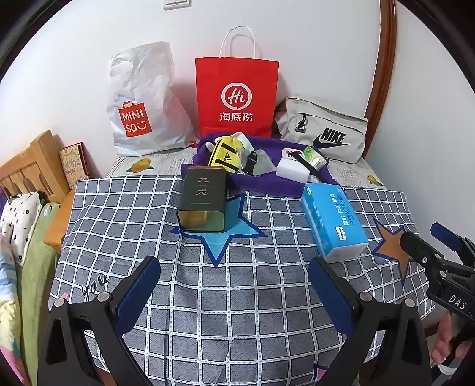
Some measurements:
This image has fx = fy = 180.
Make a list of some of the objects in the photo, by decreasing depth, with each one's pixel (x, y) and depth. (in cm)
1. white Nike bag: [338, 136], 48.7 cm
2. green snack packet: [311, 156], 45.0 cm
3. red paper bag: [234, 94], 44.0 cm
4. yellow Adidas pouch: [224, 154], 42.9 cm
5. white Nike bag: [145, 117], 38.4 cm
6. purple storage bin: [270, 183], 38.1 cm
7. book: [201, 207], 28.5 cm
8. blue tissue box: [339, 235], 26.1 cm

